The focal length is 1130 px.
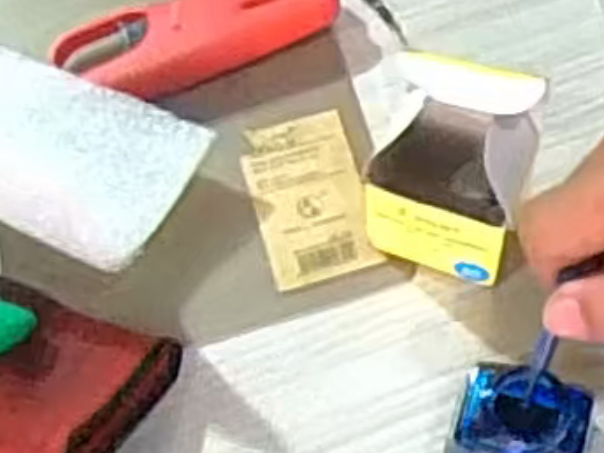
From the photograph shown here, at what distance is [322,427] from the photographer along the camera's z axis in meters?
0.421

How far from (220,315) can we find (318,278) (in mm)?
40

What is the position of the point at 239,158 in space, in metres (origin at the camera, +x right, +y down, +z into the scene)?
(-0.026, -0.028, 0.473)

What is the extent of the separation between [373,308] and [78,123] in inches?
5.45

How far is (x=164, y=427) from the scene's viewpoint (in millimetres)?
426

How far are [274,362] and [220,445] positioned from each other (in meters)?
0.037

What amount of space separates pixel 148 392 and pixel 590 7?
255 millimetres

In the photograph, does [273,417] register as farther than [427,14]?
No

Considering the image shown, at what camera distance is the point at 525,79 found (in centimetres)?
37.0

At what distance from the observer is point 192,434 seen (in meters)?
0.424

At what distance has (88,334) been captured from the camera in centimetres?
43.2

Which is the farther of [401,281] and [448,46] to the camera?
[448,46]

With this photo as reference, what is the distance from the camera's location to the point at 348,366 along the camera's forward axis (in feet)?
1.413

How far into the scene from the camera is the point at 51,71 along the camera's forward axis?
1.547ft

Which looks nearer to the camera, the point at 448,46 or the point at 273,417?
the point at 273,417

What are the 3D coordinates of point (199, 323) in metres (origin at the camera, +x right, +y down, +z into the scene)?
(-0.039, 0.037, 0.443)

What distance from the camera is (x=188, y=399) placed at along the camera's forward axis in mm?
430

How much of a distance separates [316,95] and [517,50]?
0.299 ft

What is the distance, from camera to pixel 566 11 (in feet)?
1.626

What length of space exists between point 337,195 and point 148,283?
0.271 ft

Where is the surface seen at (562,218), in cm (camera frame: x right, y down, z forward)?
(7.4, -0.2, 31.4)
